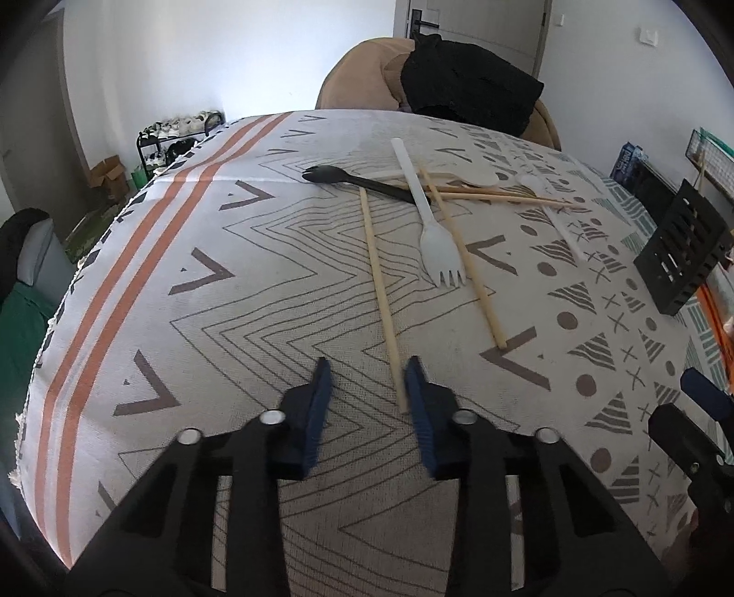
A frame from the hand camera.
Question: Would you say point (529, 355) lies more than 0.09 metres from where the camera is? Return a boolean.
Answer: true

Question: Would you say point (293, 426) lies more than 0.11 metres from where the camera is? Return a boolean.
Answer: false

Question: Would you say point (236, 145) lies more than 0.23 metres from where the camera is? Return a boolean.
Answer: true

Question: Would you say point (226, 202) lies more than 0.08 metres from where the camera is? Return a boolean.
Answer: true

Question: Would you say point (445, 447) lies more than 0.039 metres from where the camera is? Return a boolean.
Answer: true

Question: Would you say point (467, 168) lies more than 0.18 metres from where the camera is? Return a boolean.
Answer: true

